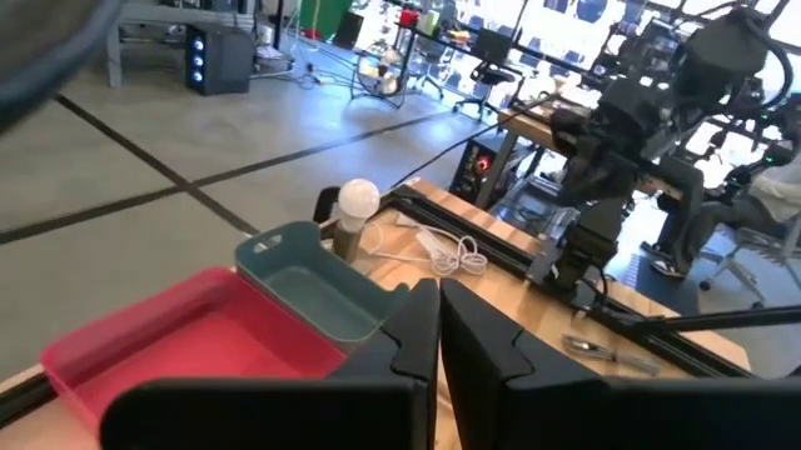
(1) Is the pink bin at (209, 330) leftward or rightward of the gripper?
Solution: Going by the photo, left.
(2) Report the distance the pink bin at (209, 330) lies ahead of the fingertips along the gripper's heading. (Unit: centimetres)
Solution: About 30.5 centimetres.
